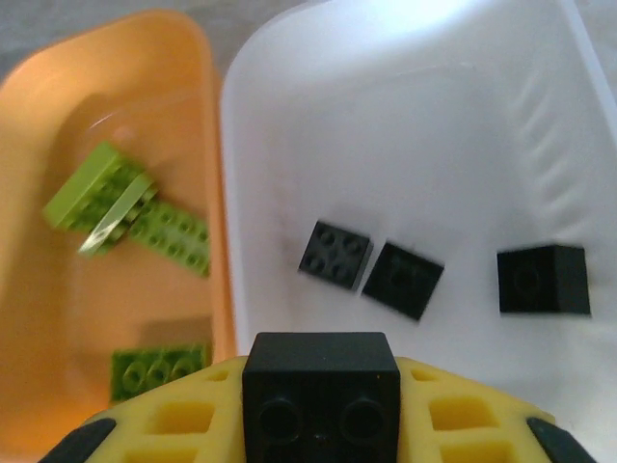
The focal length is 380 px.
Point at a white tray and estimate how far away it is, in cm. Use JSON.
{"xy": [446, 129], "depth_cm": 22.3}
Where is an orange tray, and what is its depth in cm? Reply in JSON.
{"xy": [133, 82], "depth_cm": 27.1}
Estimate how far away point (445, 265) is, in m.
0.21
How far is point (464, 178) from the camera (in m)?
0.21
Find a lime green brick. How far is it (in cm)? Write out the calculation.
Location: (97, 183)
Endpoints: (60, 228), (121, 156)
Apparent size = sqrt((121 - 60)^2 + (228 - 156)^2) = 94 px
Physical size: about 6.3 cm
Depth = focal length * physical size / apparent size = 380 * 6.3 / 94 = 25.5 cm
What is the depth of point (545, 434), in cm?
5.7
